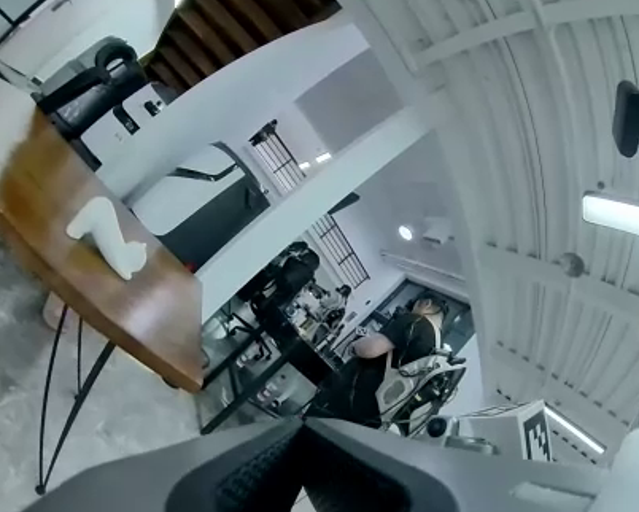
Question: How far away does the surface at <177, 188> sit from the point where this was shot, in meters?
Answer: 1.486 m.

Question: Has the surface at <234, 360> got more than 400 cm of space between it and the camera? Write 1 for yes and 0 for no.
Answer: 0

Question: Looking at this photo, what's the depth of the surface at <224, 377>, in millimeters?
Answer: 1791 mm.

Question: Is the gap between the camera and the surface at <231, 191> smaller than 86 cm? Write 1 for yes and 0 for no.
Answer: 0

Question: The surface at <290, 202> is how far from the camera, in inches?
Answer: 53.3 in.

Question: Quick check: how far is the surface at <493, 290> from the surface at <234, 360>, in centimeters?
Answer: 303.5 cm.

